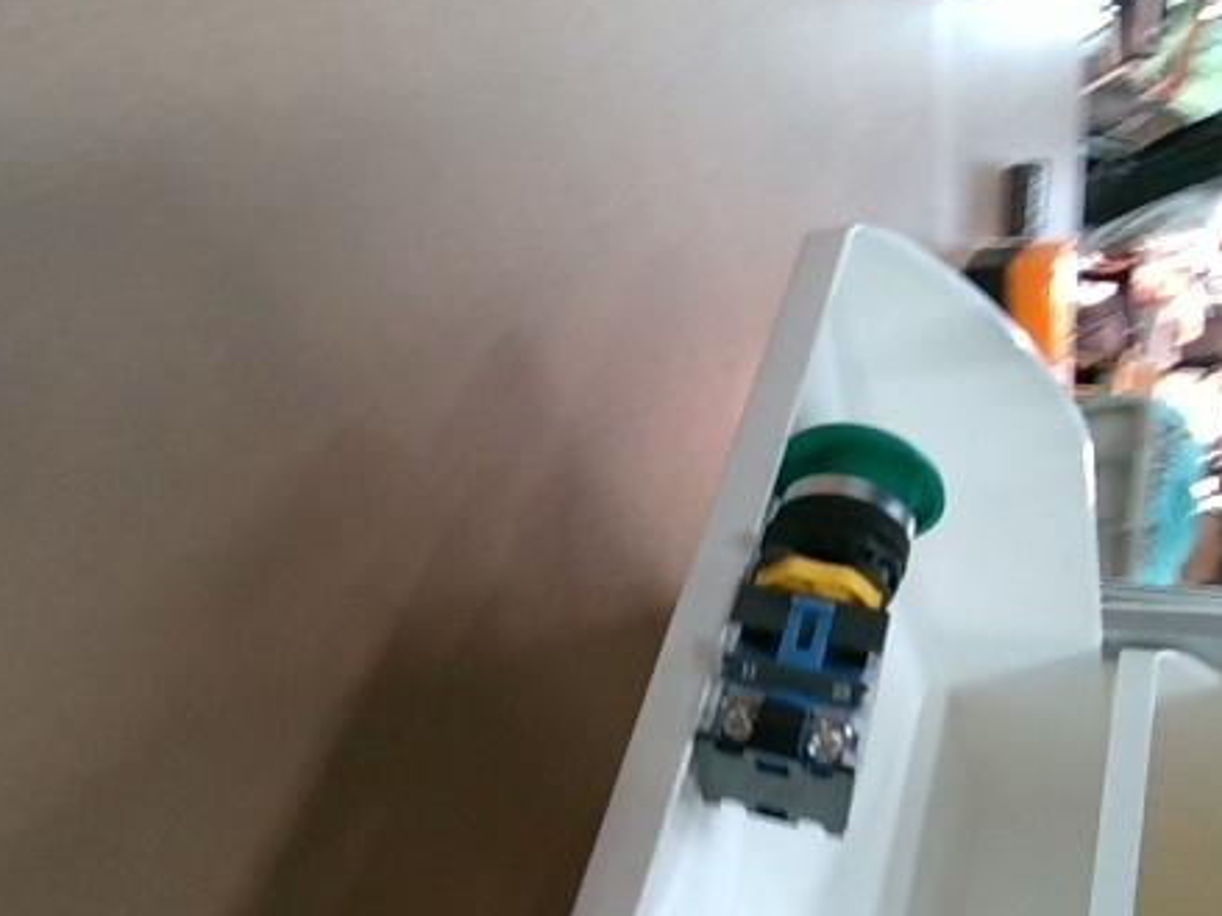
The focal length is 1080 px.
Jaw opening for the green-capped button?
1 inch
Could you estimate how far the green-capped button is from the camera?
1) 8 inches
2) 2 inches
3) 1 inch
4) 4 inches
1
